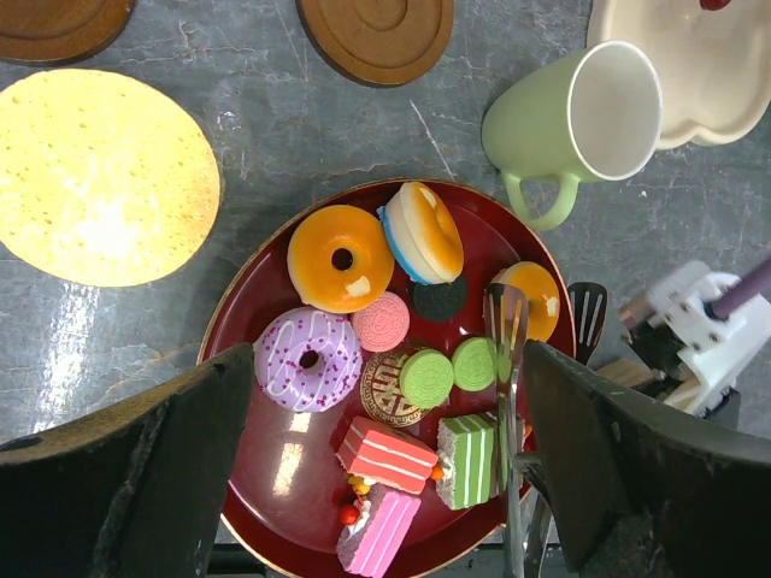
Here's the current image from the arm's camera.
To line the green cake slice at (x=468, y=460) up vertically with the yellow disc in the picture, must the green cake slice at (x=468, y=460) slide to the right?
no
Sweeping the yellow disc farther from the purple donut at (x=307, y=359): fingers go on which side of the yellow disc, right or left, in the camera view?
right
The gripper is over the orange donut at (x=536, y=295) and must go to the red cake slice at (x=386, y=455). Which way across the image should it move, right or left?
left
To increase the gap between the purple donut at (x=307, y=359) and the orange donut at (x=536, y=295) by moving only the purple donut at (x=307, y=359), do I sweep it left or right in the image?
left
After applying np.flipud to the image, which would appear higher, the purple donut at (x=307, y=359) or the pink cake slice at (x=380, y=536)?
the pink cake slice
